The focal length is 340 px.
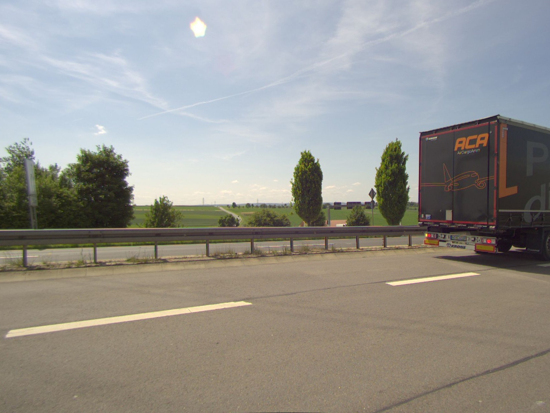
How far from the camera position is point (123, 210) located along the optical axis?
3765 cm

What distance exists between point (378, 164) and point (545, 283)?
29.7 meters

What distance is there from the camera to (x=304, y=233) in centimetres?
1036

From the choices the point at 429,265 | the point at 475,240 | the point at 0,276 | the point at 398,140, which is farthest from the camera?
the point at 398,140

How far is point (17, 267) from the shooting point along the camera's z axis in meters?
7.02

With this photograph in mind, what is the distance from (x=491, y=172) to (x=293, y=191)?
22511 millimetres

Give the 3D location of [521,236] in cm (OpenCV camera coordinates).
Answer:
(801, 94, 1067)

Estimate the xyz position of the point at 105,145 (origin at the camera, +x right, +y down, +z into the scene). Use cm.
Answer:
(-1837, -636, 3750)

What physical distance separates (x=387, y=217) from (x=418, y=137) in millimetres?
26136

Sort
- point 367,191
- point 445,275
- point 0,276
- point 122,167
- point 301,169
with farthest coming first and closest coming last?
point 122,167 > point 301,169 > point 367,191 > point 445,275 > point 0,276

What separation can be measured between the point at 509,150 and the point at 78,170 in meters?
38.3

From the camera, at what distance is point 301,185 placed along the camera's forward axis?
102 feet

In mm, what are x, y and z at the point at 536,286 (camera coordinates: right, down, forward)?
(5195, 1527, 6499)

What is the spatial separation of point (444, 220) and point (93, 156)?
36.5m

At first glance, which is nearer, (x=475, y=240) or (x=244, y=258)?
(x=244, y=258)

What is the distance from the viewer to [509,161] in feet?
29.8

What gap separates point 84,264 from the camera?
7497mm

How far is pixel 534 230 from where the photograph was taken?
1029 cm

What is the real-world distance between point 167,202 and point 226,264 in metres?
34.5

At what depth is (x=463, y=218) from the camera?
9656 millimetres

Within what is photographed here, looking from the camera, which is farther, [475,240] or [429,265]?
[475,240]

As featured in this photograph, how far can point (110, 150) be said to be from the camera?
38.0 m
